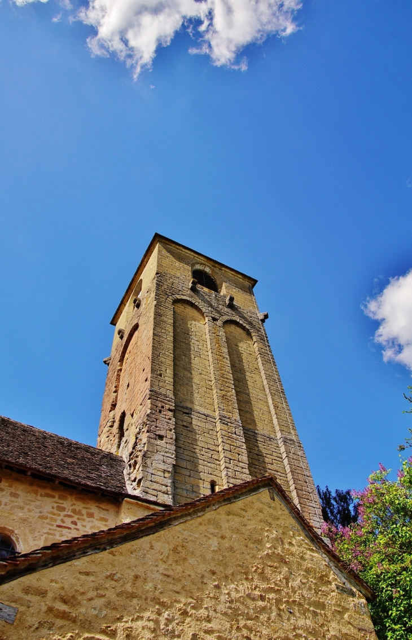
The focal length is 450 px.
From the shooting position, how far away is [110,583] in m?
4.25

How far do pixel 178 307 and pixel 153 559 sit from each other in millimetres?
10236

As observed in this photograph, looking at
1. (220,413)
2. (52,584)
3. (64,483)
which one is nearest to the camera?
(52,584)

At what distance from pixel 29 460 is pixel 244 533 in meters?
4.57

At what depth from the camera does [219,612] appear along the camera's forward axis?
4672mm

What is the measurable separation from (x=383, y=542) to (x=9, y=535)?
7338 mm

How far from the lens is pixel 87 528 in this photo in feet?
25.0

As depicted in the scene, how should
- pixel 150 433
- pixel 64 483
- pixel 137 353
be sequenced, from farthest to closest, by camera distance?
1. pixel 137 353
2. pixel 150 433
3. pixel 64 483

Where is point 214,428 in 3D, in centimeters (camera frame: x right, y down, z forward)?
(22, 273, 1120)

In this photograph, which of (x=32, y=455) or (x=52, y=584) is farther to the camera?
(x=32, y=455)

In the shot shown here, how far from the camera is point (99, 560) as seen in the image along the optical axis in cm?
436

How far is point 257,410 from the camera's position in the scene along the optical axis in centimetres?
1291

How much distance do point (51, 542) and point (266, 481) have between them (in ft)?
12.1

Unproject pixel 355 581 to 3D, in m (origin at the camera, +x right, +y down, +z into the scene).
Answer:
(1.96, 3.43, 5.86)

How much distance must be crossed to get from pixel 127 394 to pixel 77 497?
17.0 feet

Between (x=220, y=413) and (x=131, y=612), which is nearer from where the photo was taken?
(x=131, y=612)

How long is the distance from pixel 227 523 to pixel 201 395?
21.2ft

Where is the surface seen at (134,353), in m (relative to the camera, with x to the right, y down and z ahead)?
(-2.30, 1.07, 14.32)

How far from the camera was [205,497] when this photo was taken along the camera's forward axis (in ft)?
18.4

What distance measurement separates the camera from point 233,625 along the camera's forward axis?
183 inches

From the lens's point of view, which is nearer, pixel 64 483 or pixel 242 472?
pixel 64 483

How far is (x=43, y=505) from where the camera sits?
298 inches

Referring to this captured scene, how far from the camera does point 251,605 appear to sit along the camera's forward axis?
4.91 m
